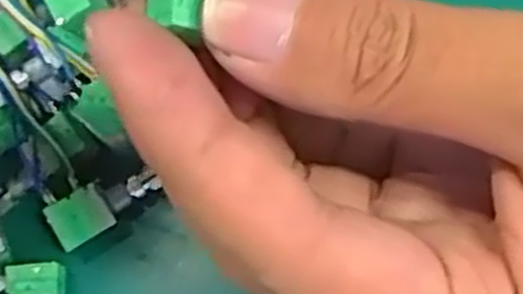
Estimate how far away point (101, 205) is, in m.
0.17
